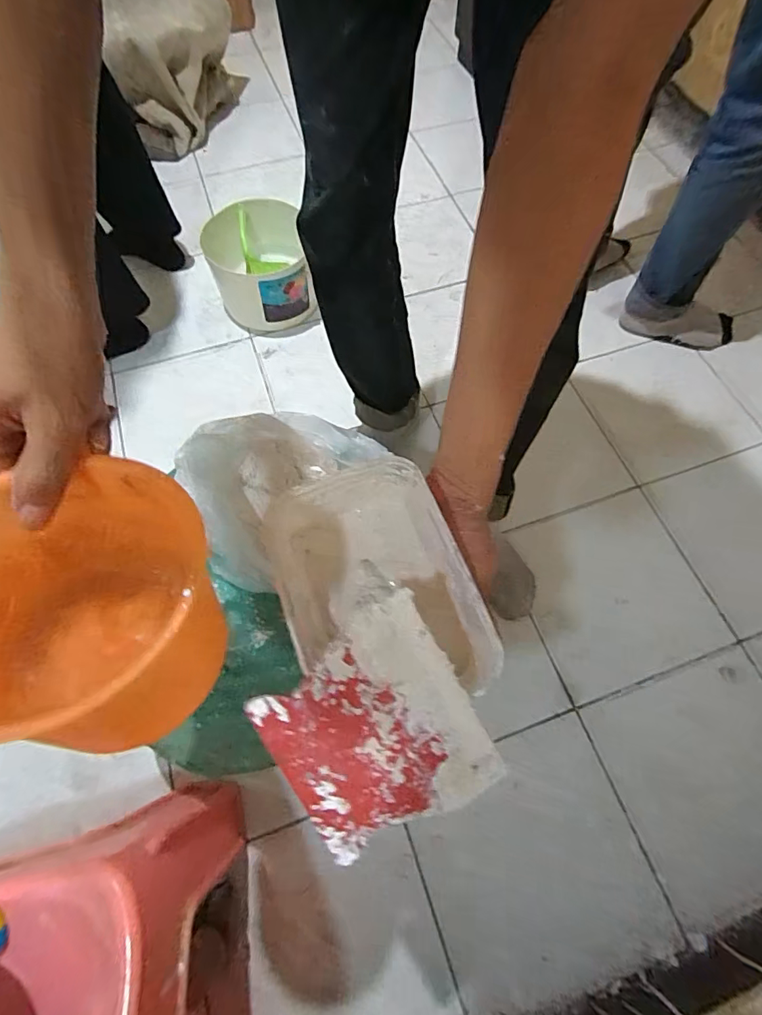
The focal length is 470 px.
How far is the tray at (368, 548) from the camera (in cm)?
32.7
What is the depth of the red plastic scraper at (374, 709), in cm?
26.5
